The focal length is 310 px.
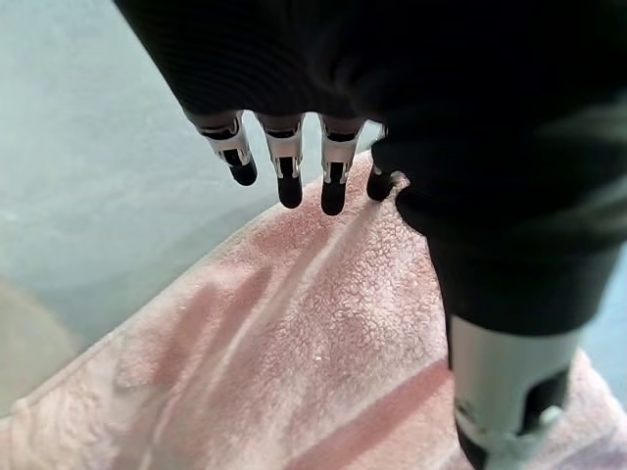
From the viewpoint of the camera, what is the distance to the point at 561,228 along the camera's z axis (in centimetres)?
5.4

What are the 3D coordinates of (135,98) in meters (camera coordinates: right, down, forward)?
(-0.134, -0.115, 0.221)

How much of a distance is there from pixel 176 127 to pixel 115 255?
108 mm

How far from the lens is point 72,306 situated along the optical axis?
23.1cm

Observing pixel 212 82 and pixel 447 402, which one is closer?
pixel 212 82

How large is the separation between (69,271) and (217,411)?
154mm

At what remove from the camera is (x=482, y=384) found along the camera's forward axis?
0.08m

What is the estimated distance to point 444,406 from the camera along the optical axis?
0.20 meters

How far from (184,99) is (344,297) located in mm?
159

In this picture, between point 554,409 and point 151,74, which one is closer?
point 554,409

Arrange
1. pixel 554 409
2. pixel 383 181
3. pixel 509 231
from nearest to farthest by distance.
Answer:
1. pixel 509 231
2. pixel 554 409
3. pixel 383 181

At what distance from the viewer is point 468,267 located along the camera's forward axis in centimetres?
6.7

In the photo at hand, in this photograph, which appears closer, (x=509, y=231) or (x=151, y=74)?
(x=509, y=231)

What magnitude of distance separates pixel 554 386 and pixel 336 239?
164 mm

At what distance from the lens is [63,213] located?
22.4 centimetres

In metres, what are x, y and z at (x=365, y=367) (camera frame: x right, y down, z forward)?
(0.033, 0.078, 0.209)

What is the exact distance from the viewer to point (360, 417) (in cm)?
20.5

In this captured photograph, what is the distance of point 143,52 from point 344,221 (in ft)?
0.63

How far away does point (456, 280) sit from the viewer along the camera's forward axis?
0.236 feet

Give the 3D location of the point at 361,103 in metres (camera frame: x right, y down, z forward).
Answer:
(0.009, -0.032, 0.065)

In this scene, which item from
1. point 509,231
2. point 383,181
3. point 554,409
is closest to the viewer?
point 509,231

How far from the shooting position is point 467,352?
0.266ft
